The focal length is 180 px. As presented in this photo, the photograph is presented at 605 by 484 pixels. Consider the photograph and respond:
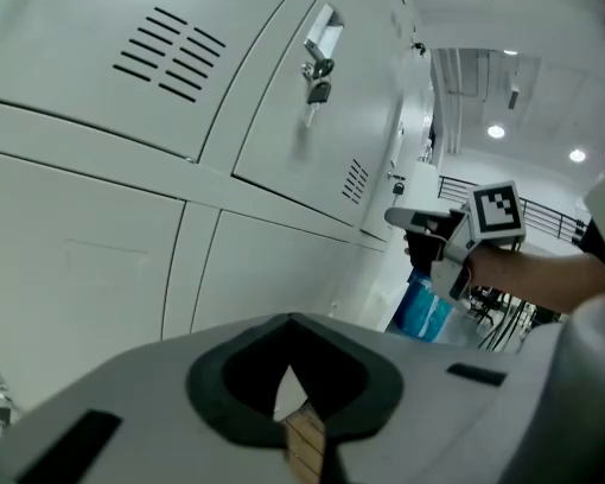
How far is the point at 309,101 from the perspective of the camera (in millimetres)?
140

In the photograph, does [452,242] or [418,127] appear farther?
[418,127]

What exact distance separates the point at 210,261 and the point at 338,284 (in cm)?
29.3

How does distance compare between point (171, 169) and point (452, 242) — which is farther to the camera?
point (452, 242)

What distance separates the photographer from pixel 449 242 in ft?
0.632

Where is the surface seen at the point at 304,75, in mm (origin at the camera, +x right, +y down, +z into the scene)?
(6, -178, 146)

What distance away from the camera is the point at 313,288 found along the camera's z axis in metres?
0.313

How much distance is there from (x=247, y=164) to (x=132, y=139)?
0.308 feet

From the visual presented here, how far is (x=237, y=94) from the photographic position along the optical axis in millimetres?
113

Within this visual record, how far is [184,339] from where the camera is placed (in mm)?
69

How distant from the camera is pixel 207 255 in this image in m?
0.150

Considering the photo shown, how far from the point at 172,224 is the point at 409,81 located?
2.071 ft

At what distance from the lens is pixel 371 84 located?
233 mm

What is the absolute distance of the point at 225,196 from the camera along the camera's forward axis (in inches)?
5.64

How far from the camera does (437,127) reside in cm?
390.0

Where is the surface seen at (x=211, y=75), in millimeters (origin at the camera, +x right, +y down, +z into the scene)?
(-67, -127, 92)

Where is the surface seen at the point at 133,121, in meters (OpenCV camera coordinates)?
(-0.110, -0.078, 0.072)

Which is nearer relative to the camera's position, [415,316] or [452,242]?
[452,242]

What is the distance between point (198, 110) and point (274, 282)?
20.5cm

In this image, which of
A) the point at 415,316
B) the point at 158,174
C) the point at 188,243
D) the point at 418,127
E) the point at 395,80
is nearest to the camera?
the point at 158,174

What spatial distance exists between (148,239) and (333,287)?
33.7 cm

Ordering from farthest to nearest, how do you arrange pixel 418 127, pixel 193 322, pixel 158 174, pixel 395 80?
pixel 418 127
pixel 395 80
pixel 193 322
pixel 158 174

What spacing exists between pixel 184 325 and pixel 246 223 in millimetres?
127
